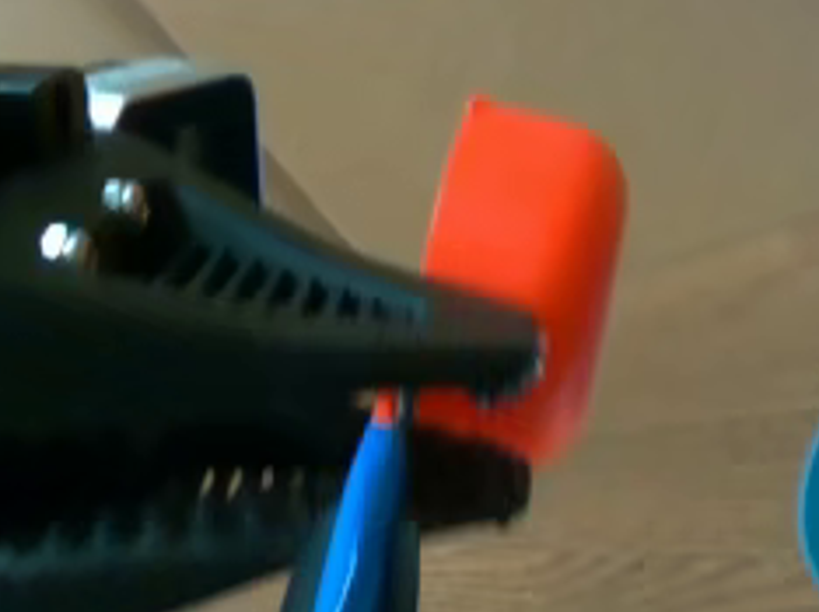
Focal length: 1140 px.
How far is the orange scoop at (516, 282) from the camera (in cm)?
17.2
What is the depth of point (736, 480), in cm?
52.7
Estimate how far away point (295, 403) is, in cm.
14.4
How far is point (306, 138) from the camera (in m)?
0.91
